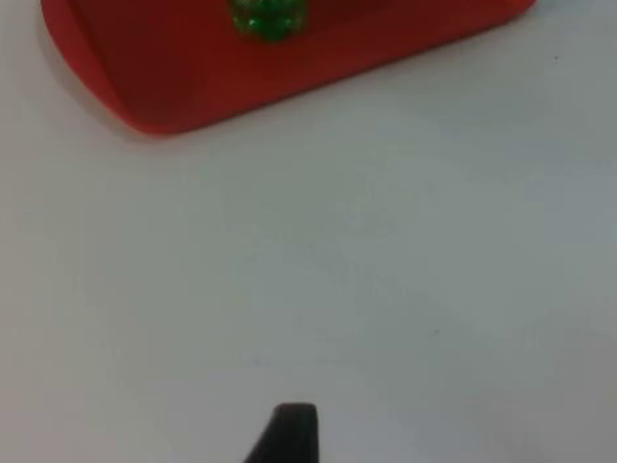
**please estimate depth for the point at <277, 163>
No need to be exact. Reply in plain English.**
The point at <277, 163> sits about 55 cm away.

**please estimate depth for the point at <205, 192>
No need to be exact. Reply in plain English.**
The point at <205, 192> sits about 54 cm away.

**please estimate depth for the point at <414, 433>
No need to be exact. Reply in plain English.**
The point at <414, 433> sits about 42 cm away.

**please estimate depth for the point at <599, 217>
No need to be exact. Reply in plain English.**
The point at <599, 217> sits about 51 cm away.

